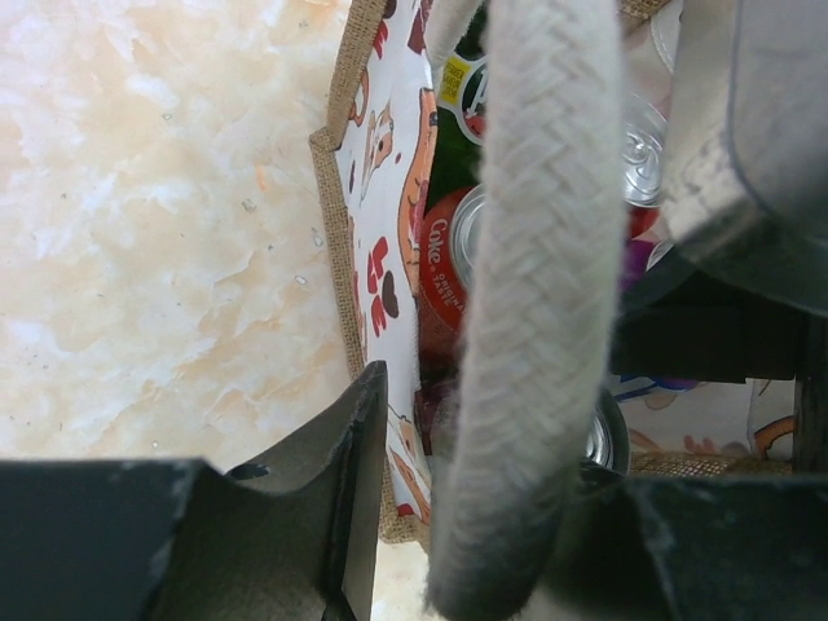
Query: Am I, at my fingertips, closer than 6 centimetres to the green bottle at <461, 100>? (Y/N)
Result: N.
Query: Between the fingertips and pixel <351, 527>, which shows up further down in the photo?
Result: Pixel <351, 527>.
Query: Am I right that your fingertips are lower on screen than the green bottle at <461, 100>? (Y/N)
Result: Y.
